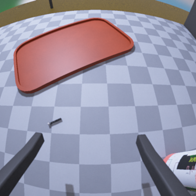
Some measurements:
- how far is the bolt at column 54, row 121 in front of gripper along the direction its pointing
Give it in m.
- Projected onto the approach axis, the distance from the fingertips to the bolt at column 54, row 121 comes to 0.066 m.
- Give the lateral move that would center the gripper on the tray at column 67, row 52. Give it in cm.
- The side-to-side move that centers the gripper on the tray at column 67, row 52 is 6.5 cm left.
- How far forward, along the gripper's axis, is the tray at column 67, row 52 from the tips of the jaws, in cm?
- The fingertips would draw even with the tray at column 67, row 52 after a forward move of 18.9 cm.
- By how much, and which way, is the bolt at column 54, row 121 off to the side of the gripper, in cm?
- With respect to the gripper tips, the lateral displacement of the bolt at column 54, row 121 is 6.3 cm left.
